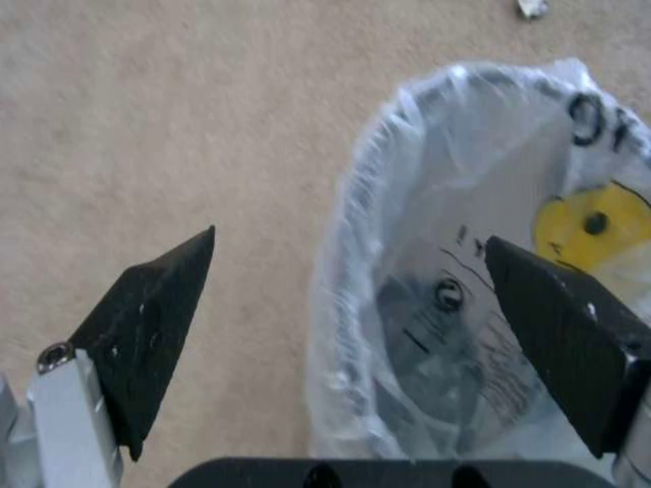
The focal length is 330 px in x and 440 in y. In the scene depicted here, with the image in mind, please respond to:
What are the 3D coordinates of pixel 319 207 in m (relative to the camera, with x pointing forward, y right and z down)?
(0.487, -0.008, -0.042)

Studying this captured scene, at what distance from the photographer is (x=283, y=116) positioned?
0.529 metres

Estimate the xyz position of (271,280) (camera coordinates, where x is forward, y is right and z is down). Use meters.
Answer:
(0.451, -0.072, 0.037)

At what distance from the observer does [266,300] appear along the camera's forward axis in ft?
1.452

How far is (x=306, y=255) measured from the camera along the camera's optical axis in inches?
18.28

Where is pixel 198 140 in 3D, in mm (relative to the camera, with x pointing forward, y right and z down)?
(505, -193, -120)

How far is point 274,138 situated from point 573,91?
384mm

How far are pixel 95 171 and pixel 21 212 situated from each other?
100 millimetres

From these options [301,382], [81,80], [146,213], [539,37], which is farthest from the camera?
[539,37]

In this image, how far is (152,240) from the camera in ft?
1.493

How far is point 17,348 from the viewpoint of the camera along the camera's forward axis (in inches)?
15.82

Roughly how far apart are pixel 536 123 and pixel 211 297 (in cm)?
38.4

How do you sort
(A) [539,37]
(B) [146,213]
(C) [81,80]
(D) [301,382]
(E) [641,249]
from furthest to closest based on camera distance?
(A) [539,37], (C) [81,80], (B) [146,213], (D) [301,382], (E) [641,249]

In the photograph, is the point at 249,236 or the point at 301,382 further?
the point at 249,236

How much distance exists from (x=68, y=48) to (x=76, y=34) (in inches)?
0.97

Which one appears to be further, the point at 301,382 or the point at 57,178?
the point at 57,178

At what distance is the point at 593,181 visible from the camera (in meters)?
0.241

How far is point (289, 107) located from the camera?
534 millimetres

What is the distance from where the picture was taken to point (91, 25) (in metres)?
0.552

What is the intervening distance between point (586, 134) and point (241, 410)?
0.397 metres

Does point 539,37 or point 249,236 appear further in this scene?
point 539,37

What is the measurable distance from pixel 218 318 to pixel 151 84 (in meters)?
0.315

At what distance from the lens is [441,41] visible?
1.960 ft
